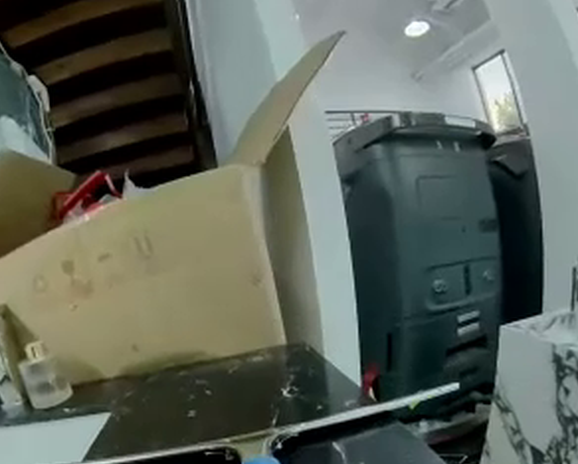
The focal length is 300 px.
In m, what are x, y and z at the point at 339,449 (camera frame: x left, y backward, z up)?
(-0.050, -0.202, -0.167)

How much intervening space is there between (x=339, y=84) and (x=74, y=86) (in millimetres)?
2355

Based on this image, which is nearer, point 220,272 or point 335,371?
point 335,371

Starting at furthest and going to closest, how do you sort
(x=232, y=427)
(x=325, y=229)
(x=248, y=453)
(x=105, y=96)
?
(x=105, y=96), (x=325, y=229), (x=232, y=427), (x=248, y=453)

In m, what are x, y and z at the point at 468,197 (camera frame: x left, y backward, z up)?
(-0.613, -1.052, 0.145)

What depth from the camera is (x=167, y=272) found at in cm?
42.9

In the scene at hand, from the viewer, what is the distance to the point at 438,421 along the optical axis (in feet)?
2.997

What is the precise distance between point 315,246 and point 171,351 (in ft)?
1.289

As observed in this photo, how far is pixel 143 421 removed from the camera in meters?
0.264

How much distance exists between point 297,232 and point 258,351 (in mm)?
322

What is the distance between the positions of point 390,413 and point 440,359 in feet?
2.738

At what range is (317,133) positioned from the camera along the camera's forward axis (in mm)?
734

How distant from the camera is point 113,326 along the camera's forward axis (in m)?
0.409

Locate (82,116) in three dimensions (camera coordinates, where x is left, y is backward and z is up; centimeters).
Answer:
(123.1, -167.9, 82.9)

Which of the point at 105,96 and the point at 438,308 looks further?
the point at 105,96

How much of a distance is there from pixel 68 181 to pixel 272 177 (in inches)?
23.26

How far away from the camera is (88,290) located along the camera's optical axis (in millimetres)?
396

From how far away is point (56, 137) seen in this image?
1.708m

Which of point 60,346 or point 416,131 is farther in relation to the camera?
point 416,131

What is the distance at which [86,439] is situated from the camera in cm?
23.8

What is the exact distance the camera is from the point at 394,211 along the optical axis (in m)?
0.930

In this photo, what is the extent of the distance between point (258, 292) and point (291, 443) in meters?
0.280

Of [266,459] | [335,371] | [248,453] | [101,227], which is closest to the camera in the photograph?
[266,459]
